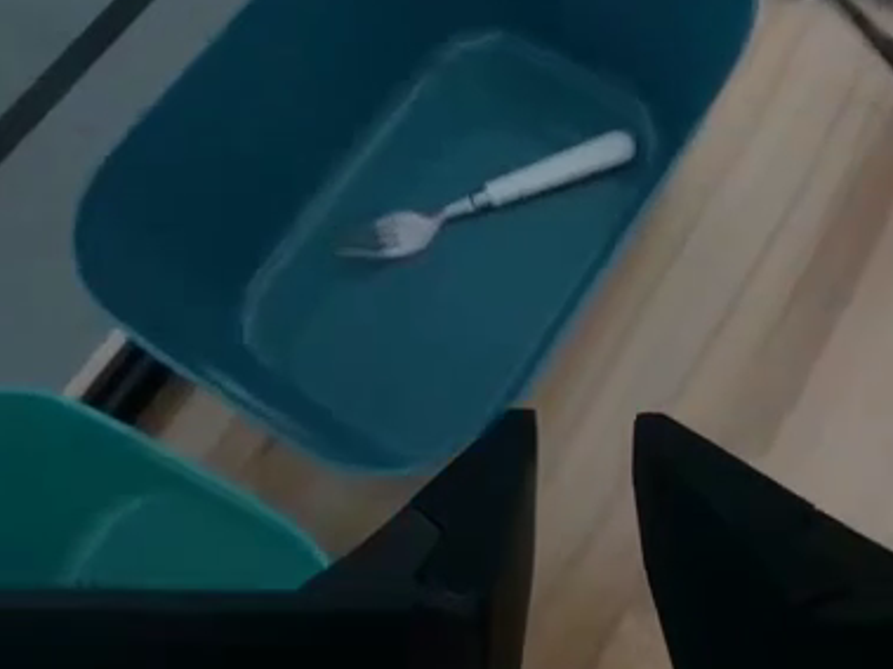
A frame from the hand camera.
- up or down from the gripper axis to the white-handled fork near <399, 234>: down
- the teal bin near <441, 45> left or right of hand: left
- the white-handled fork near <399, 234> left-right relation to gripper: left
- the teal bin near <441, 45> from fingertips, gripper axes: left 6.1 cm, up 5.6 cm, forward 36.5 cm
